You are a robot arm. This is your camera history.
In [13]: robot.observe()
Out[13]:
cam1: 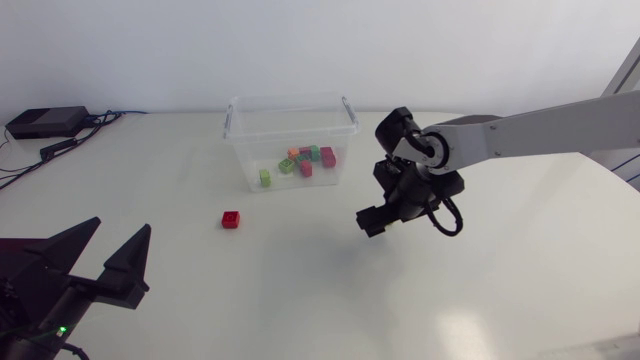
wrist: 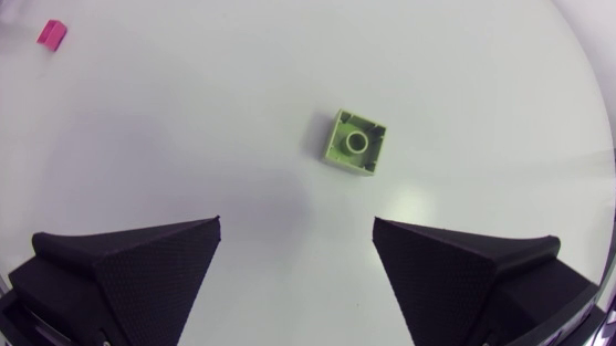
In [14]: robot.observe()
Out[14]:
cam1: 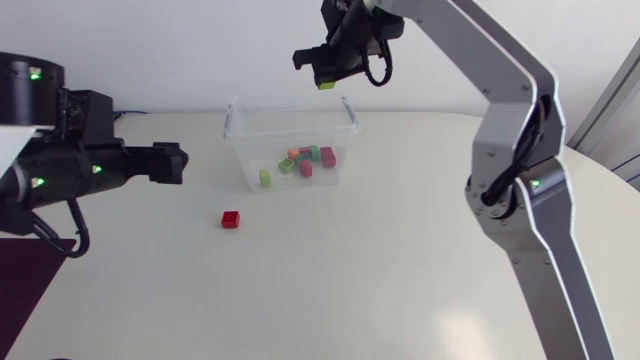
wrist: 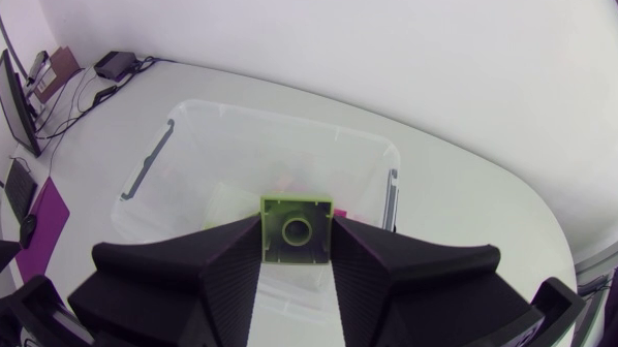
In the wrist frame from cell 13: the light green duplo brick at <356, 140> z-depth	15.1 centimeters.
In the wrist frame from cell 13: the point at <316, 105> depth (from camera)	16.5 centimeters.
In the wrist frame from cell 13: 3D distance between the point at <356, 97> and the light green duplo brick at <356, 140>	3.7 centimeters.
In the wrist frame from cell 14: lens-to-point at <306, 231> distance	10.4 centimeters.
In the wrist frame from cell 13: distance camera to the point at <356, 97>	16.8 centimeters.
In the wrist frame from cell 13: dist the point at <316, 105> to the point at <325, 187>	5.5 centimeters.
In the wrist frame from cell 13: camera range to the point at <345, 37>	17.0 centimeters.
